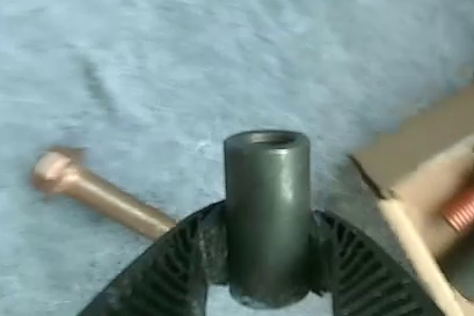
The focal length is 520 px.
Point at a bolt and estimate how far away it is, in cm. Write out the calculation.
Position in the image: (59, 174)
Edge pixels: (38, 160), (170, 218)
Apparent size = √((170 − 38)² + (218 − 160)²) = 144 px
True size ≈ 4.5 cm
Distance = focal length × true size ÷ apparent size = 520 × 4.5 ÷ 144 = 16.2 cm
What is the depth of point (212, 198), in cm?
18.1
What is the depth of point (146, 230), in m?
0.173
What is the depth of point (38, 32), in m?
0.167
